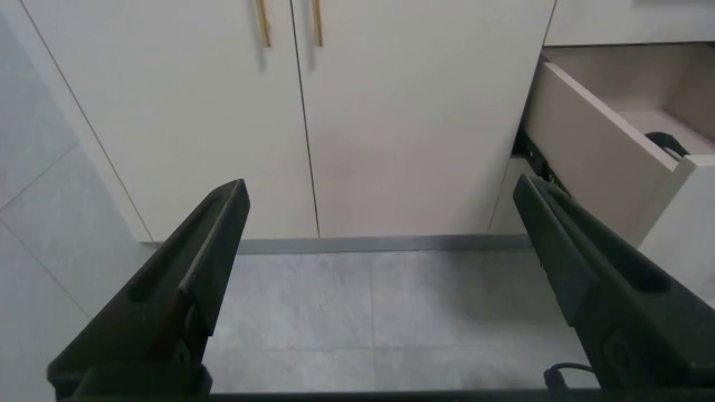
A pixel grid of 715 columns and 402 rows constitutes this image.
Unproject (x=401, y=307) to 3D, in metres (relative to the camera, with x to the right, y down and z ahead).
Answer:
(0.105, 0.241, 0.849)

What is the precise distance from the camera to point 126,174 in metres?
0.729

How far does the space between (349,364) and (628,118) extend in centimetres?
76.4

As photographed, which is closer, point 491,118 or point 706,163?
point 706,163

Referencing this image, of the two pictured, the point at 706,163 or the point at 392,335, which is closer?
the point at 706,163

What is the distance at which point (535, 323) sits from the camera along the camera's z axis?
814 mm

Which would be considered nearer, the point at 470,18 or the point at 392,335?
the point at 470,18

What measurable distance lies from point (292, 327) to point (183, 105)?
0.513m

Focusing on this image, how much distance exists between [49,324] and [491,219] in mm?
892

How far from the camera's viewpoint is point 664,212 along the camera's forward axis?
38.1 cm

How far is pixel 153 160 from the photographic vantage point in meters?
0.711

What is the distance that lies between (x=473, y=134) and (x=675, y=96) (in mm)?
431

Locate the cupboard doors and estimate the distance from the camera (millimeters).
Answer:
(369, 101), 652 millimeters

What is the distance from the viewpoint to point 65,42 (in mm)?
561

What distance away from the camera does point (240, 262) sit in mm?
955

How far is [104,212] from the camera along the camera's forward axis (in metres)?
0.735

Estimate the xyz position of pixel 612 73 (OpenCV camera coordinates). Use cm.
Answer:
(48.0, -24.8, 66.5)

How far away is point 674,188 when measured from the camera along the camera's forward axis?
36.7 cm
